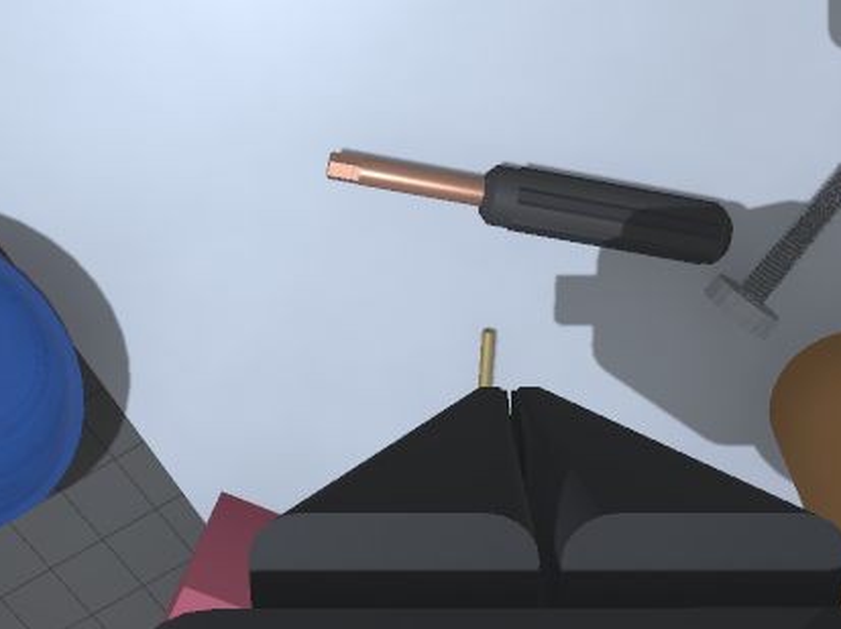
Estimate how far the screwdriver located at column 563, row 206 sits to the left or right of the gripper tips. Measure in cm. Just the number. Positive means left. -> -2.6
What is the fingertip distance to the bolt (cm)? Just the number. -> 18.2
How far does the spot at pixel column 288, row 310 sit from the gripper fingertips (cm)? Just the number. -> 18.6
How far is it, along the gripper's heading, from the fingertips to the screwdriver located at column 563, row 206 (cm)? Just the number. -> 14.7
